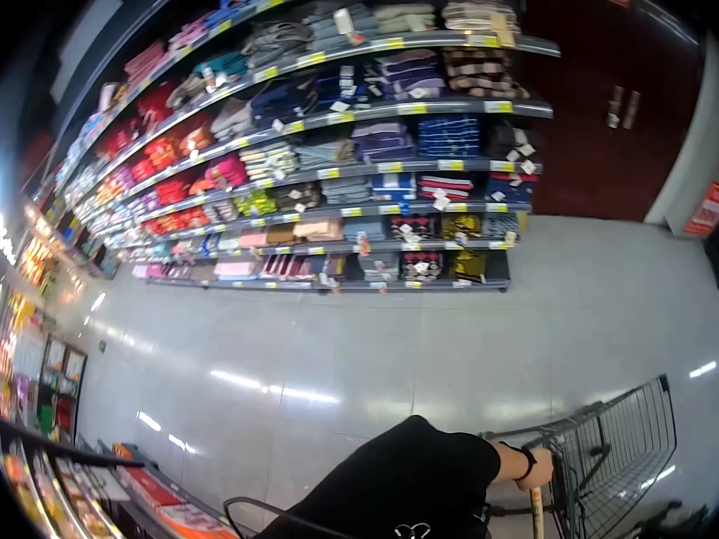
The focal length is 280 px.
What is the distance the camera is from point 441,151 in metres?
0.86

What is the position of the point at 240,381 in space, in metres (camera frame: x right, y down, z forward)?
(-0.861, 0.798, 1.722)

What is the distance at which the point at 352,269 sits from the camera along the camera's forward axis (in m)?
1.78

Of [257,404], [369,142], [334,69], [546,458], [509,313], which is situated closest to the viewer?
[546,458]

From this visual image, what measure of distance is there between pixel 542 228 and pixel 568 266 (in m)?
0.28

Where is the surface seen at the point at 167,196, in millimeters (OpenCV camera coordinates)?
(-1129, -428, 1284)

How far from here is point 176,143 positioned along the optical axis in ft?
3.18

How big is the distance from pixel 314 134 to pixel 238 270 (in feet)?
3.98

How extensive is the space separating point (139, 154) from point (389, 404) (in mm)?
1966

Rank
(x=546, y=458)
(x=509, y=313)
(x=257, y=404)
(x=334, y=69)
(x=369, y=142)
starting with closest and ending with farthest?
(x=546, y=458) → (x=334, y=69) → (x=369, y=142) → (x=509, y=313) → (x=257, y=404)

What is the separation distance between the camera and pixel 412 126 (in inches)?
32.82

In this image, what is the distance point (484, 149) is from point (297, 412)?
169.8 cm

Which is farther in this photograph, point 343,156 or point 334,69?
point 343,156

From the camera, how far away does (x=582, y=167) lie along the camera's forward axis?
1553mm

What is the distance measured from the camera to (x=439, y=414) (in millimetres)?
1322

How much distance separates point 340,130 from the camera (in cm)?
99.4

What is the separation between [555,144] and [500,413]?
2.08 meters

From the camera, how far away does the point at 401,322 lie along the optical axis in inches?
66.97

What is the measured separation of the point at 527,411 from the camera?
1174 millimetres

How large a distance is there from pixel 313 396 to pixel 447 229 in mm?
1279

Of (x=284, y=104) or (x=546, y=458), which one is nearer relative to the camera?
(x=546, y=458)

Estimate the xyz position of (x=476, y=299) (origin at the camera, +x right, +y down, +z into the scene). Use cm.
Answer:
(72.3, 18.3, 158.4)

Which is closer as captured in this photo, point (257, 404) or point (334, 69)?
point (334, 69)
